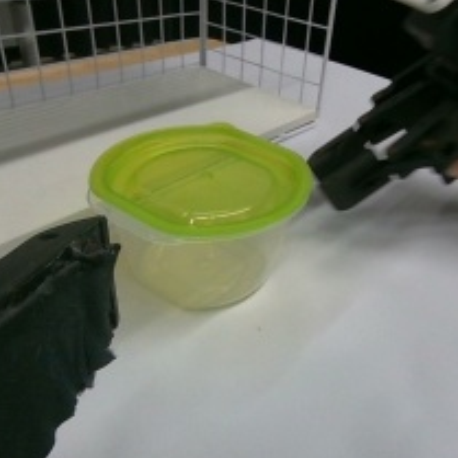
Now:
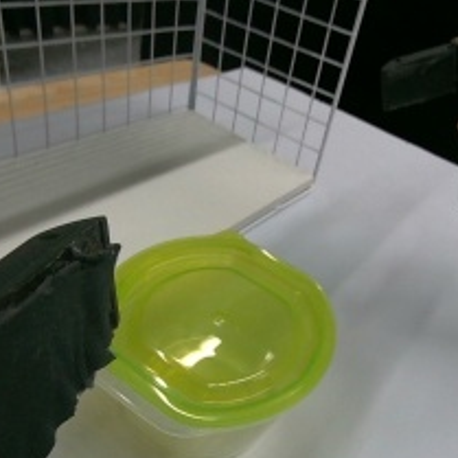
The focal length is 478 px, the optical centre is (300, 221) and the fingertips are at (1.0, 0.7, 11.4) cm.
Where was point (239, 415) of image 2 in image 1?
[217, 226]
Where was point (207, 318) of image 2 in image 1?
[196, 178]
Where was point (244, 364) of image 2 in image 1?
[227, 205]
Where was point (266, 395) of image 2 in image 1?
[245, 218]
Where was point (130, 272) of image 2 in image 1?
[129, 146]
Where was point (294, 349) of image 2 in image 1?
[273, 195]
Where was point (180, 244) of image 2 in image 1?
[176, 130]
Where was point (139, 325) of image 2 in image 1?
[134, 179]
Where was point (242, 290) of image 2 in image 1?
[230, 162]
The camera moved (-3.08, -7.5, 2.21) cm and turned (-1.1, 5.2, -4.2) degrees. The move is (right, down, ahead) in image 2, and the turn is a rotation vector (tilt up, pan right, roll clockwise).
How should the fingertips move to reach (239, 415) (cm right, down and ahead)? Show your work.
Same point in image 1: (217, 226)
Lens distortion: small
Without the rotation = (217, 226) rotated by (1.1, -5.2, 4.2) degrees = (172, 209)
Parallax in y = 209 - 415 = -206 px
Pixels from centre = 209 - 221 = -12 px
Depth = (focal length · move down - pixels from centre · move ahead) / parallax = (478 · (-7.5) - (-12) · 2.21) / (-206) = (-3585 - (-26.52)) / (-206) = -3558.48 / (-206) = 17.3 cm
Right of the camera = (x - centre x) · depth / focal length = (239 - 300) · 17.3 / 478 = -2.2 cm
Down from the camera = (y - centre y) · depth / focal length = (415 - 221) · 17.3 / 478 = 7.0 cm
Offset = (right, down, depth) - fingertips = (-2.2, 7.0, 17.3) - (1.0, 0.7, 11.4) = (-3.2, 6.3, 5.9) cm
Between the fingers? no
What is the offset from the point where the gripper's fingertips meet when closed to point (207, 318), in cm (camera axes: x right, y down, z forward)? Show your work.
Same point in image 1: (196, 178)
Lens distortion: small
Without the rotation = (196, 178) rotated by (1.1, -5.2, 4.2) degrees = (153, 158)
Parallax in y = 158 - 318 = -160 px
Pixels from centre = 158 - 221 = -63 px
Depth = (focal length · move down - pixels from centre · move ahead) / parallax = (478 · (-7.5) - (-63) · 2.21) / (-160) = (-3585 - (-139.23)) / (-160) = -3445.77 / (-160) = 21.5 cm
Right of the camera = (x - centre x) · depth / focal length = (207 - 300) · 21.5 / 478 = -4.2 cm
Down from the camera = (y - centre y) · depth / focal length = (318 - 221) · 21.5 / 478 = 4.4 cm
Offset = (right, down, depth) - fingertips = (-4.2, 4.4, 21.5) - (1.0, 0.7, 11.4) = (-5.2, 3.7, 10.1) cm
Between the fingers? no
